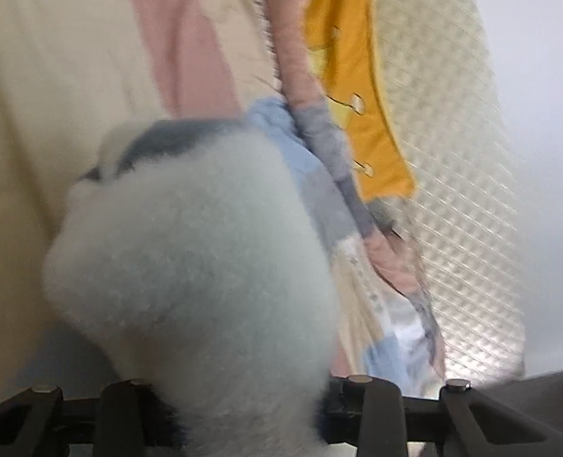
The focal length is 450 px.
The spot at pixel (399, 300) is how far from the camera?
approximately 109.2 cm

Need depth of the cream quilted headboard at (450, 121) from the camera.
approximately 123.9 cm

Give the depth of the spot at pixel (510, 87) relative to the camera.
approximately 126.7 cm

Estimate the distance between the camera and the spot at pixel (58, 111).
approximately 25.0 cm

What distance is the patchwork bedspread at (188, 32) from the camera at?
approximately 46.1 cm

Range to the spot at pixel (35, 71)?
approximately 23.4 cm

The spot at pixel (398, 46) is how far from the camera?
approximately 117.1 cm

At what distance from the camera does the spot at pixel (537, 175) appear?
approximately 136.7 cm

